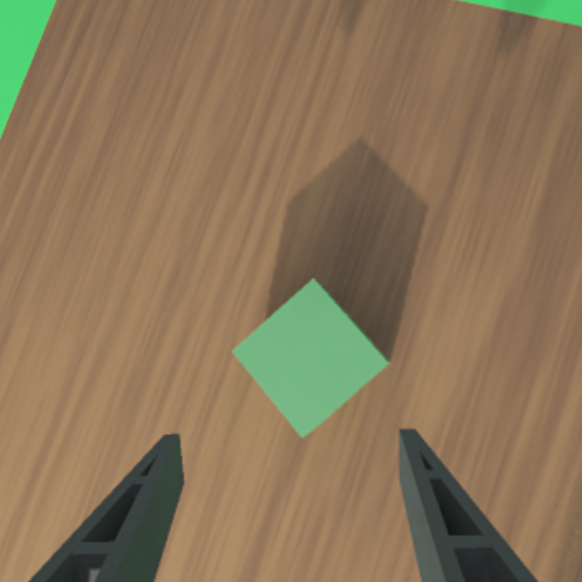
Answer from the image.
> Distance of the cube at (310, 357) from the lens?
243 mm
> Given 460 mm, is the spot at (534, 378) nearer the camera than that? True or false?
true
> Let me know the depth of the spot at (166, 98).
320 mm
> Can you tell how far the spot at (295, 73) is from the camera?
308 mm
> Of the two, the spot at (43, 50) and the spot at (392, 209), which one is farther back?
the spot at (43, 50)
